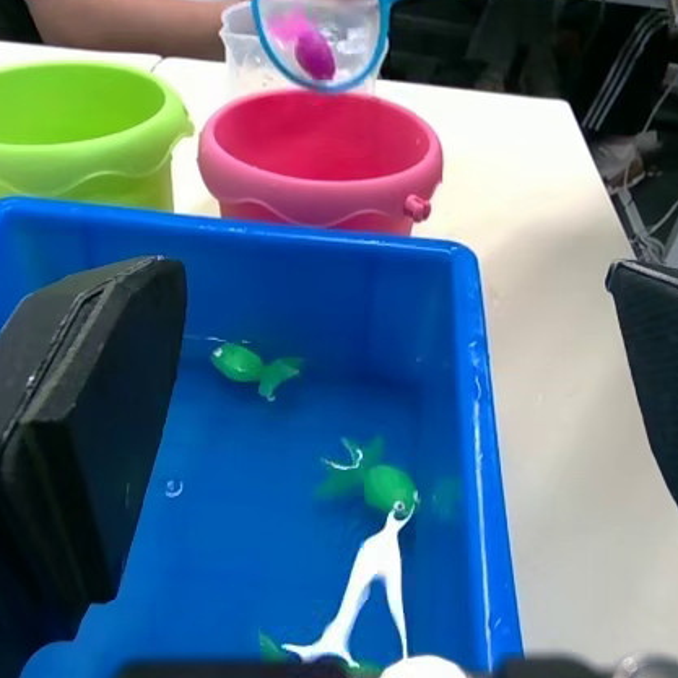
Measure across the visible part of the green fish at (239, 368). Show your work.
Actual span ≈ 3.1 cm
Edge pixels: (214, 363), (287, 380)
Span in the image = √((287 - 214)² + (380 - 363)²) = 75 px
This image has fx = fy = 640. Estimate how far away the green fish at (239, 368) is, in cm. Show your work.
Distance from the camera = focal length · actual span / span in the image = 640 · 3.1 / 75 = 26.5 cm
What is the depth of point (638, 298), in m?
0.090
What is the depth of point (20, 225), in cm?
24.5
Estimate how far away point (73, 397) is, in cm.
5.8
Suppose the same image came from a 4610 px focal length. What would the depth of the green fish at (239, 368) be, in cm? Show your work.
Distance from the camera = focal length · actual span / span in the image = 4610 · 3.1 / 75 = 190.5 cm
